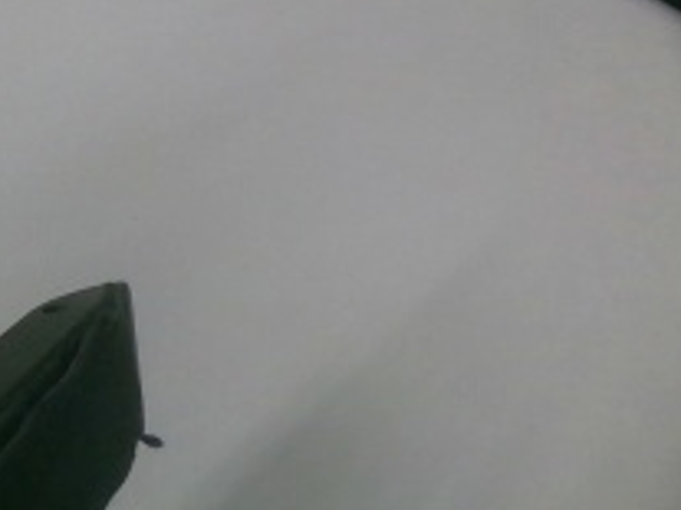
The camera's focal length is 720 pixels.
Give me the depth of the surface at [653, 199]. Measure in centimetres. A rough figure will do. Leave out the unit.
19

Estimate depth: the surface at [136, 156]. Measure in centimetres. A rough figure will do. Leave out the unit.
18

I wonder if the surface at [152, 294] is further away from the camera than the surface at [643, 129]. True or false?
False.

